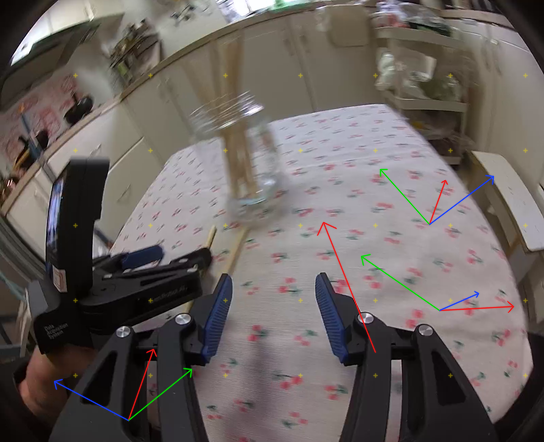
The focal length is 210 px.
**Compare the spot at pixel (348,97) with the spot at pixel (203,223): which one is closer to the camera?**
the spot at pixel (203,223)

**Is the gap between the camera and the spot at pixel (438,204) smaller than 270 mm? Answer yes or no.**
yes

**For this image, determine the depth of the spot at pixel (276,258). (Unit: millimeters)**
182 mm

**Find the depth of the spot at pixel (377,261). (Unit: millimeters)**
147 mm

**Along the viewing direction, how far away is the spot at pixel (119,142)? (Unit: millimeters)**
973 mm

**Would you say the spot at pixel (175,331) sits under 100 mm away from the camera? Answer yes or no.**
yes

